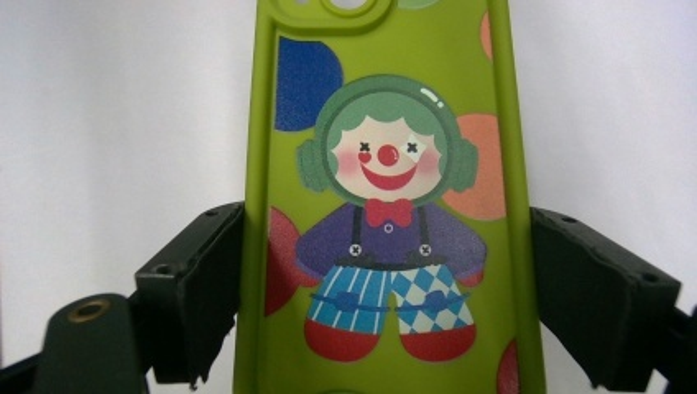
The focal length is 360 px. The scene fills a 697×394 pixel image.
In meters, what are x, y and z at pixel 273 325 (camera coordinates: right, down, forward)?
(-0.016, 0.028, 0.077)

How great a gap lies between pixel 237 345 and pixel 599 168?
171mm

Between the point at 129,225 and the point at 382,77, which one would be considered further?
the point at 129,225

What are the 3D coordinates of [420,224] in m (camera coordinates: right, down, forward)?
(0.016, 0.006, 0.081)

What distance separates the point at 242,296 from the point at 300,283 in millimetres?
13

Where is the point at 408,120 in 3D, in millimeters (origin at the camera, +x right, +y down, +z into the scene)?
(14, -18, 86)

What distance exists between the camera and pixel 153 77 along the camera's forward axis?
0.575 feet

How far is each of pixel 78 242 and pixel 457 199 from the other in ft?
0.539

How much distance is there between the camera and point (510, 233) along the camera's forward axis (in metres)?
0.081

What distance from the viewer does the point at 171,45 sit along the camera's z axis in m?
0.180

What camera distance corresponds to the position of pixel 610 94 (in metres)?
0.173

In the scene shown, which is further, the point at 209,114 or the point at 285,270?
the point at 209,114

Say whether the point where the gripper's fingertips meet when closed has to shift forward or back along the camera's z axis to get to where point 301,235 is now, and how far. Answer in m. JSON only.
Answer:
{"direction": "back", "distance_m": 0.032}

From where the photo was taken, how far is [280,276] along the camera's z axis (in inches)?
3.10

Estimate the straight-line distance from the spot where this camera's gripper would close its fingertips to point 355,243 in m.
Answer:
0.034

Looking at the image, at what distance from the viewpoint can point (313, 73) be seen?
8.9 centimetres

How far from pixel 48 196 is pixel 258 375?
15.2 centimetres

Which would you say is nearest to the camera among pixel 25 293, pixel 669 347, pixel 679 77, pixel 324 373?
pixel 669 347

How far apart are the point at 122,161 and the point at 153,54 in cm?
5.7

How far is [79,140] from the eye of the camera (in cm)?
16.8

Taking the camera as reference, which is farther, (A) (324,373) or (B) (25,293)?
(B) (25,293)

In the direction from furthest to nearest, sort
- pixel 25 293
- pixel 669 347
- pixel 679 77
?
pixel 679 77 > pixel 25 293 > pixel 669 347

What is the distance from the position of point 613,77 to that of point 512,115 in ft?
0.438

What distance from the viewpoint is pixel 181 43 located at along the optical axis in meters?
0.180

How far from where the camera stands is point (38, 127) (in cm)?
17.0

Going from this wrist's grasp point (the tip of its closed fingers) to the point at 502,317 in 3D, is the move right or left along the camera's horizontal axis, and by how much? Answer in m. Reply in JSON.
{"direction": "right", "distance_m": 0.024}

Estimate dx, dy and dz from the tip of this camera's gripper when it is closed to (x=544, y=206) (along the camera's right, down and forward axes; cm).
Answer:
(7.9, -0.2, 4.7)
